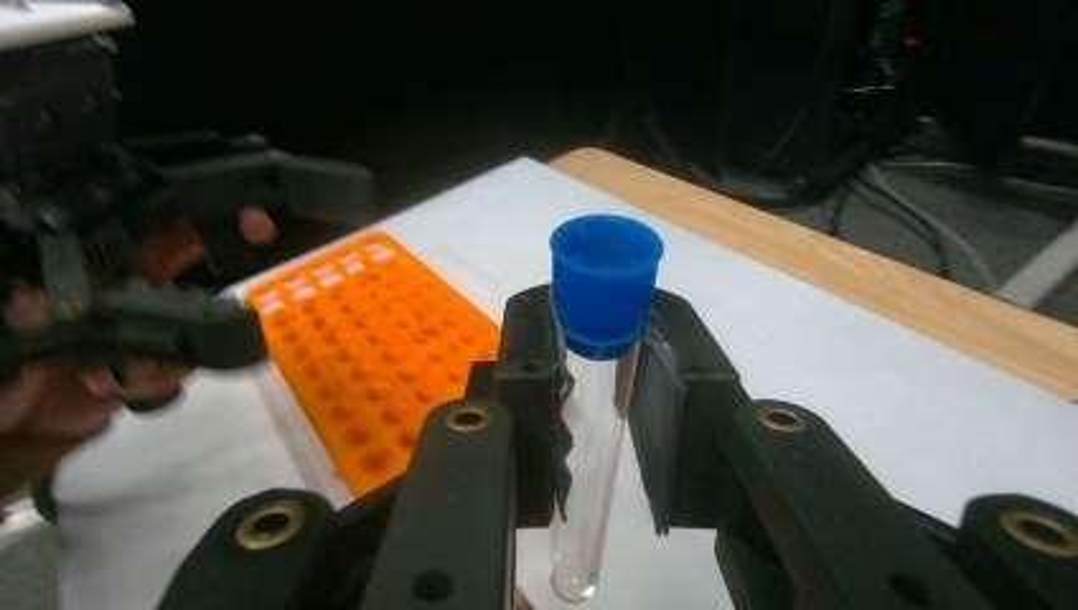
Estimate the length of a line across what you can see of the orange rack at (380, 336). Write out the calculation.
Physical size ≈ 12.1 cm
Edge pixels: (294, 398), (466, 303)
Size in pixels = √((466 - 294)² + (398 - 303)²) = 196 px
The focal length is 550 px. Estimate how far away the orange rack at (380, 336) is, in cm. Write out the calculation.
Distance = focal length · physical size / size in pixels = 550 · 12.1 / 196 = 34.0 cm
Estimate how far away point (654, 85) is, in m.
1.61
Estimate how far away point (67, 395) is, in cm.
22.3
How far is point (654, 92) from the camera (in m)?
1.62
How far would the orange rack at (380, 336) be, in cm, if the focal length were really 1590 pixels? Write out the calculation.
Distance = focal length · physical size / size in pixels = 1590 · 12.1 / 196 = 98.2 cm
